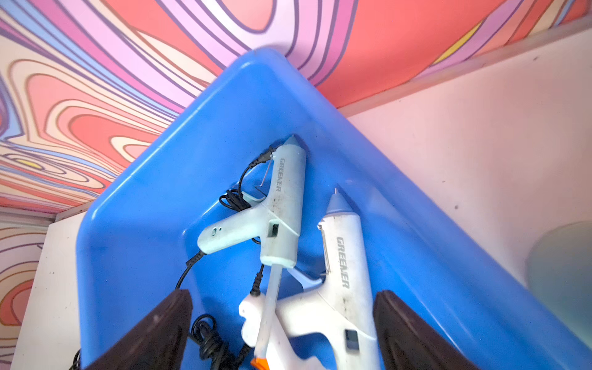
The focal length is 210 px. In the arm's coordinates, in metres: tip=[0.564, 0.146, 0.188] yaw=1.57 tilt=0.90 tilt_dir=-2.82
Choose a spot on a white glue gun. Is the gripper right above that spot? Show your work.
White glue gun: pixel (331, 310)
Spot straight below the gripper: (333, 287)
Offset right in the picture ≈ -0.003 m
Offset up in the picture ≈ -0.019 m
Picture right, in the arm's axes = (cos(yaw), sin(yaw)) = (cos(1.57), sin(1.57)) = (0.001, 1.000)
Picture up, in the arm's axes = (-sin(yaw), cos(yaw)) = (-1.000, 0.001)
Move = offset right × picture right + offset up × picture up = -0.003 × (0.001, 1.000) + (-0.019) × (-1.000, 0.001) = (0.019, -0.003) m
New position = tip + move = (0.564, 0.146) + (0.019, -0.003) = (0.583, 0.143) m
Length of the move = √(0.019² + (-0.003)²) = 0.019 m
Lined up (within 0.02 m)? 0.019 < 0.02, so yes
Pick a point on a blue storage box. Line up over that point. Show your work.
Blue storage box: pixel (146, 219)
Spot straight below the gripper: (333, 287)
Offset right in the picture ≈ -0.254 m
Offset up in the picture ≈ 0.077 m
Picture right, in the arm's axes = (cos(yaw), sin(yaw)) = (cos(1.57), sin(1.57)) = (0.001, 1.000)
Picture up, in the arm's axes = (-sin(yaw), cos(yaw)) = (-1.000, 0.001)
Move = offset right × picture right + offset up × picture up = -0.254 × (0.001, 1.000) + 0.077 × (-1.000, 0.001) = (-0.077, -0.254) m
New position = tip + move = (0.564, 0.146) + (-0.077, -0.254) = (0.487, -0.108) m
Length of the move = √((-0.077)² + (-0.254)²) = 0.265 m
Lined up already (within 0.02 m)? 0.265 ≥ 0.02, so no
